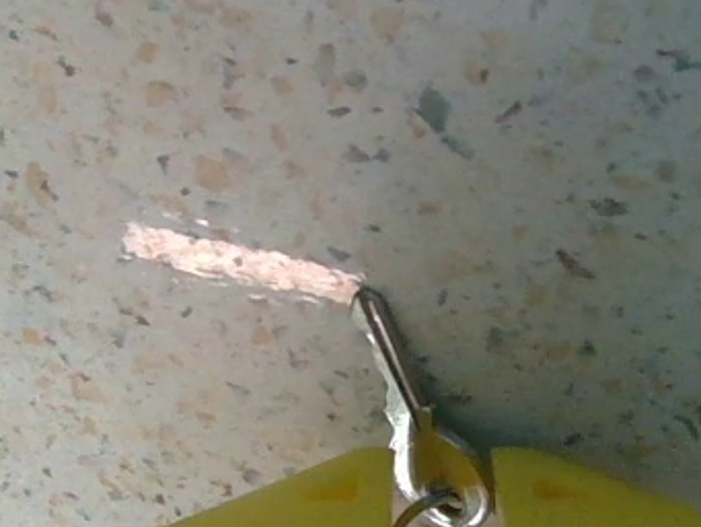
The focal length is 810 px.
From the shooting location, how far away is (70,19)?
8.8 centimetres

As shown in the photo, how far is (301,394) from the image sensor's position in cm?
10.0

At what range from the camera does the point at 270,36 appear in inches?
3.15

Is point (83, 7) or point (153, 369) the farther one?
point (153, 369)

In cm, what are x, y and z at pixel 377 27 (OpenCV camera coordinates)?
(0.3, -2.3, 7.6)

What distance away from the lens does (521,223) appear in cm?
8.0

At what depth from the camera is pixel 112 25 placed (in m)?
0.09

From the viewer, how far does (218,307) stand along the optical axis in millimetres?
99

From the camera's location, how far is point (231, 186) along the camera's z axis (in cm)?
9.0

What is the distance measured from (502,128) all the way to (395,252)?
0.02 meters

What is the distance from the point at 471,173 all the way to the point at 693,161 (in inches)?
0.83

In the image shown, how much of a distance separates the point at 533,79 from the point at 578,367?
0.03 meters

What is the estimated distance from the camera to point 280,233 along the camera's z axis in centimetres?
9.1

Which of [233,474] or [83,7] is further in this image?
[233,474]

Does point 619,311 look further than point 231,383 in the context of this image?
No

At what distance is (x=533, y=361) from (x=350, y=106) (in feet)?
0.11

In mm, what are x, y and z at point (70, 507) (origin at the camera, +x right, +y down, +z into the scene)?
(-41, 36, 127)

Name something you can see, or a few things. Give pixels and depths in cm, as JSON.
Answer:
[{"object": "key", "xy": [393, 375], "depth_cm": 9.2}, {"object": "pale pink glint", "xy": [235, 264], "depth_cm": 9.5}]
